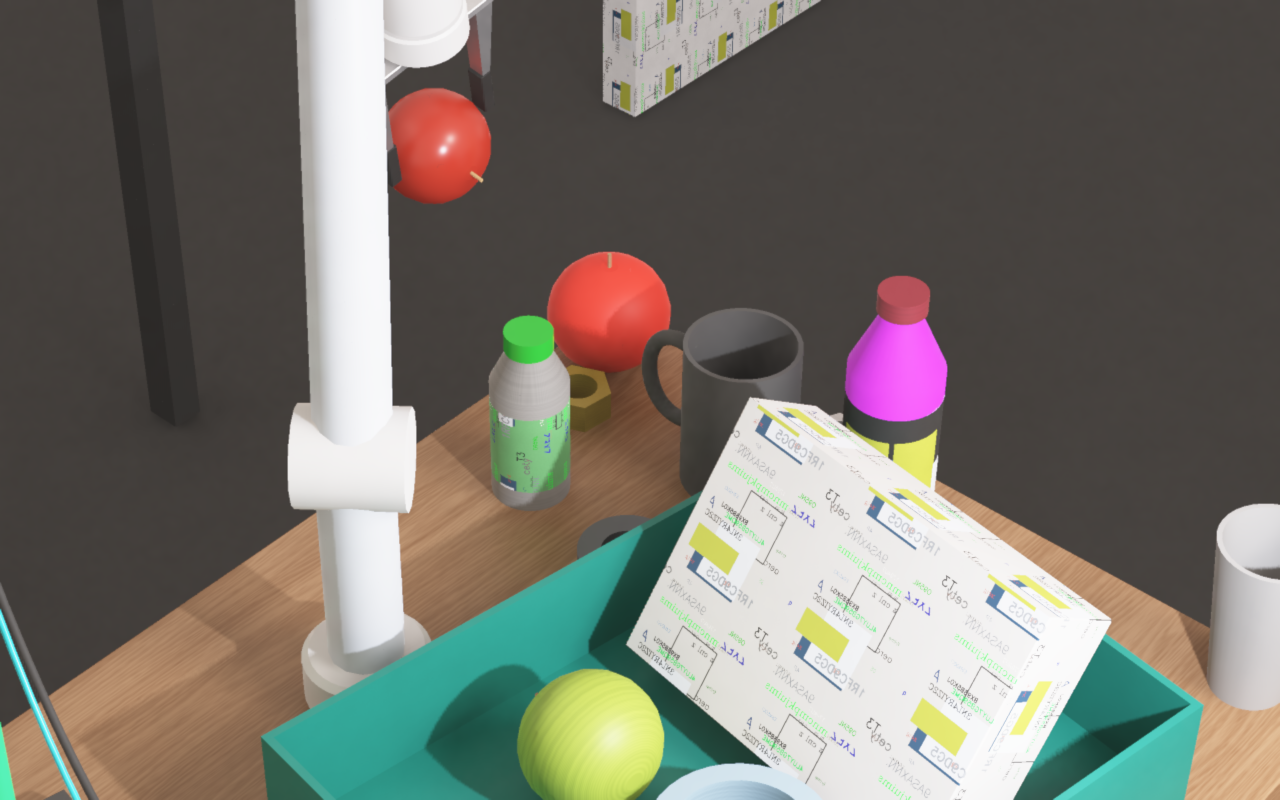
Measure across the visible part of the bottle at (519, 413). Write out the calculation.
Physical size ≈ 4.8 cm
Edges: (489, 413), (569, 413)
Apparent size = 569 - 489 = 80 px
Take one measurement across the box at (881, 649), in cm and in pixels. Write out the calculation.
Physical size ≈ 23.3 cm
Edges: (692, 513), (1033, 759)
Apparent size = √((1033 - 692)² + (759 - 513)²) = 420 px
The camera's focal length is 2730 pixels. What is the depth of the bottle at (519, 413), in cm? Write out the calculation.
Distance = focal length · physical size / apparent size = 2730 · 4.8 / 80 = 163.8 cm
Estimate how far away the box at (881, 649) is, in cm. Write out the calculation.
Distance = focal length · physical size / apparent size = 2730 · 23.3 / 420 = 151.4 cm
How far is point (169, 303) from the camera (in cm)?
288.7
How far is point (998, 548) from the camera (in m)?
1.443
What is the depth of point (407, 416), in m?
1.433
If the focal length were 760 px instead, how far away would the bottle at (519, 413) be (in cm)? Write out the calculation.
Distance = focal length · physical size / apparent size = 760 · 4.8 / 80 = 45.6 cm
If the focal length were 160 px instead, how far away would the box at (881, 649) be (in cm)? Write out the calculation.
Distance = focal length · physical size / apparent size = 160 · 23.3 / 420 = 8.9 cm
